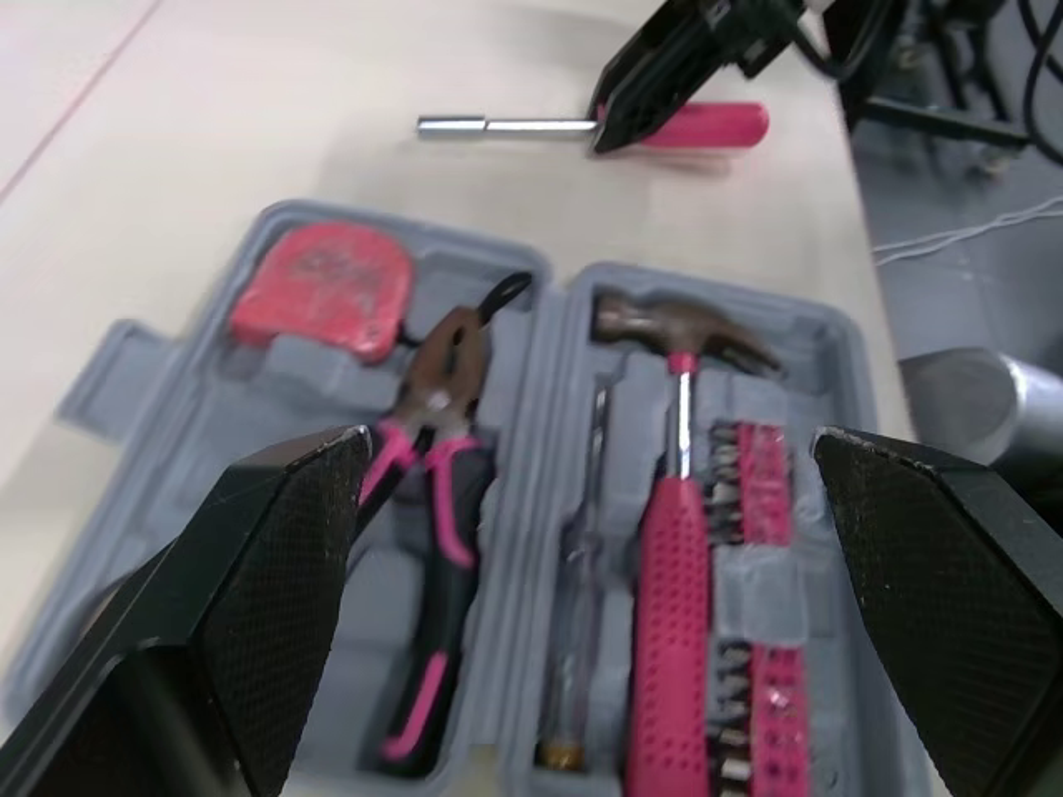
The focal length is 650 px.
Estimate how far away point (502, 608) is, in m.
0.194
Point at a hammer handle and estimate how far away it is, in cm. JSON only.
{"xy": [666, 756], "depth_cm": 17.8}
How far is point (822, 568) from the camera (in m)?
0.220
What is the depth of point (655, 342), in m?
0.255
